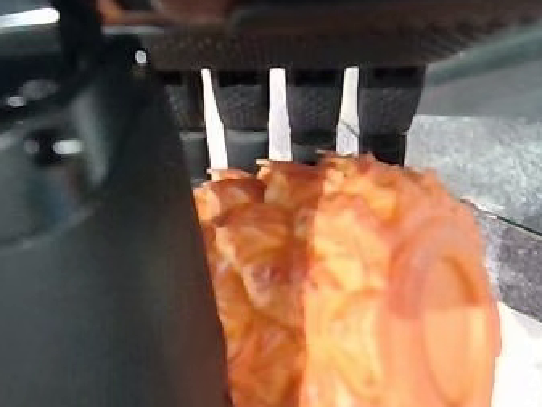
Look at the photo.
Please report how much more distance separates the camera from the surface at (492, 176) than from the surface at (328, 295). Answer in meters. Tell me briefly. By about 0.555m.
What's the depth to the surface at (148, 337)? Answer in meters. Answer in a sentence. The surface at (148, 337) sits about 0.064m away.
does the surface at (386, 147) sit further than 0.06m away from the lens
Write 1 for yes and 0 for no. 1
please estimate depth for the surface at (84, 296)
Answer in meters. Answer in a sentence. The surface at (84, 296) sits about 0.057m away.
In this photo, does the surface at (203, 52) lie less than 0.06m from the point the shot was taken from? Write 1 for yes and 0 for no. 0
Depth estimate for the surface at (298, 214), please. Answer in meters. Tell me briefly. Looks like 0.112m.
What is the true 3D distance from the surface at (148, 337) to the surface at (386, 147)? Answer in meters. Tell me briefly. Best guess: 0.094m.
